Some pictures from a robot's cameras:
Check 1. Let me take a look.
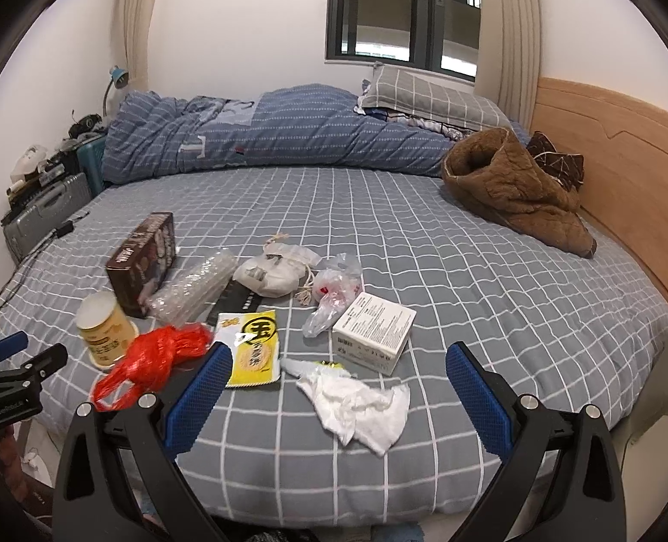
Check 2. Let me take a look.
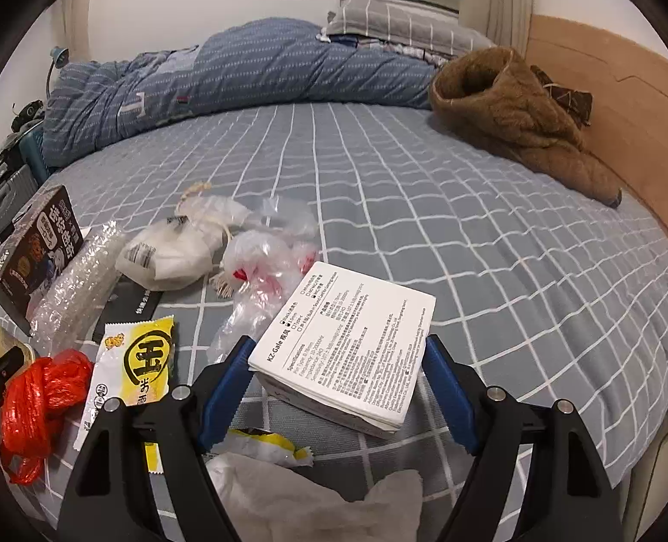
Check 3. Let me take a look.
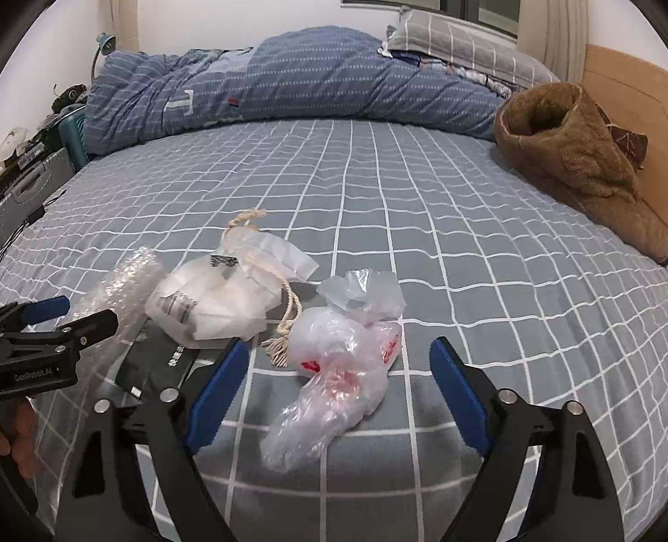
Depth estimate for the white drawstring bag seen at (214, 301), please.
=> approx. 148 mm
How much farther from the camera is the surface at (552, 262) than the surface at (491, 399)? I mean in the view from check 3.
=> approx. 158 mm
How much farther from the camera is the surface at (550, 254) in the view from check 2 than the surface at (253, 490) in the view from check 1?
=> 54 mm
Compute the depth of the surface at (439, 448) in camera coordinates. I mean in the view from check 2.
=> approx. 114 mm
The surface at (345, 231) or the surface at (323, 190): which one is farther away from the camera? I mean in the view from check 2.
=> the surface at (323, 190)
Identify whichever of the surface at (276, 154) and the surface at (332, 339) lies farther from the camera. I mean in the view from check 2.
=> the surface at (276, 154)
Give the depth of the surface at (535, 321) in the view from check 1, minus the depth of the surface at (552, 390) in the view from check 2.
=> 177 mm
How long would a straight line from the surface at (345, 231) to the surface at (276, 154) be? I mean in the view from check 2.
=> approx. 230 mm
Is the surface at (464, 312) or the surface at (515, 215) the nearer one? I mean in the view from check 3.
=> the surface at (464, 312)
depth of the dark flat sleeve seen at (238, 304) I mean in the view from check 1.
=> approx. 333 mm
